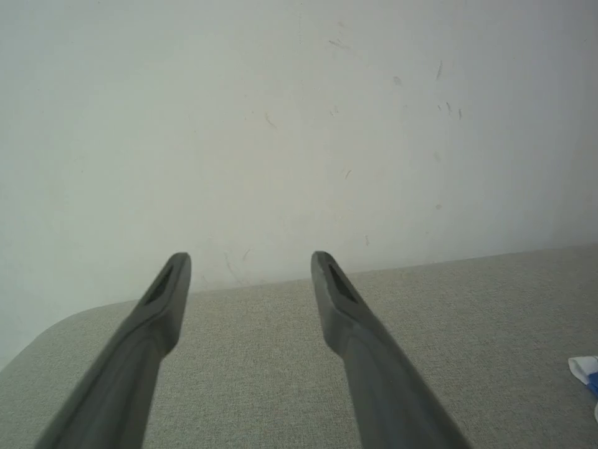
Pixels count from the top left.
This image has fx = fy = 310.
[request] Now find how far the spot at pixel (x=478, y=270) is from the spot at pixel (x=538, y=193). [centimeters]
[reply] 26.4 cm
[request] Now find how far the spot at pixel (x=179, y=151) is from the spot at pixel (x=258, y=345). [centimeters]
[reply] 34.7 cm
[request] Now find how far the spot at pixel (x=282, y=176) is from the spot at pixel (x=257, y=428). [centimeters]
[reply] 37.9 cm
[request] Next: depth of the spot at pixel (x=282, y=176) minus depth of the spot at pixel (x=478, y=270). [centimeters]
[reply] 10.6 cm
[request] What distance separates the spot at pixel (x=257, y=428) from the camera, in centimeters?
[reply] 24.0 cm
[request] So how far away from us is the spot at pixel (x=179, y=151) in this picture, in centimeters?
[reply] 50.0 cm
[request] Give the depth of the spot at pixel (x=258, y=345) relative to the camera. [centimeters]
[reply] 32.8 cm
